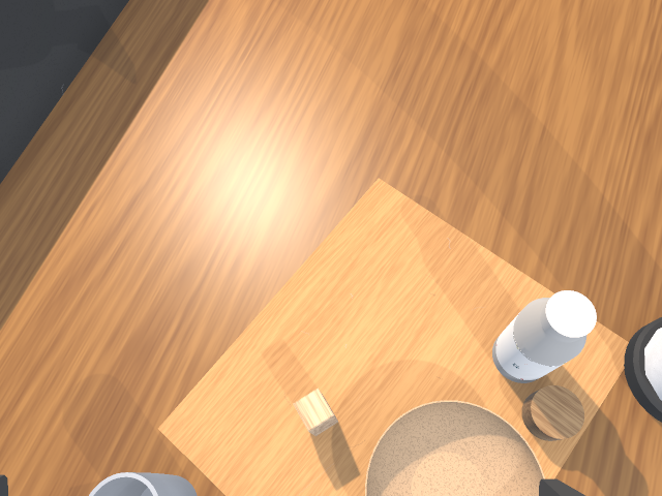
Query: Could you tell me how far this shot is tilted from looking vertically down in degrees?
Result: 23 deg
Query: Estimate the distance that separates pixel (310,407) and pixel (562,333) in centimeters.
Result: 18.1 centimetres
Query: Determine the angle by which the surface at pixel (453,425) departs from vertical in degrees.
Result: 52 deg
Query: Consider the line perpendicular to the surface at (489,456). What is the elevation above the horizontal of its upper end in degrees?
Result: 58 deg
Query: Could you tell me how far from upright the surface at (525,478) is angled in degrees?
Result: 39 deg
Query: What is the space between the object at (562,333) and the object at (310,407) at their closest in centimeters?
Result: 13.7 centimetres
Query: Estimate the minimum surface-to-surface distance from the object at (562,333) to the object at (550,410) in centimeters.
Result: 0.8 centimetres
